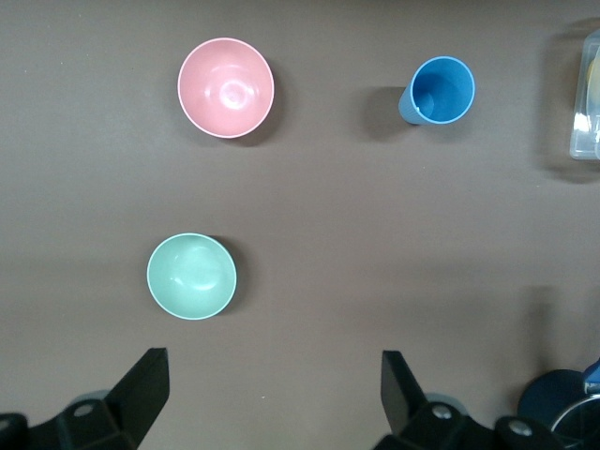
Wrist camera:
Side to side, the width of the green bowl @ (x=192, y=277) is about 13.4 centimeters.
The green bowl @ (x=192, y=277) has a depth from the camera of 60.0 centimeters.
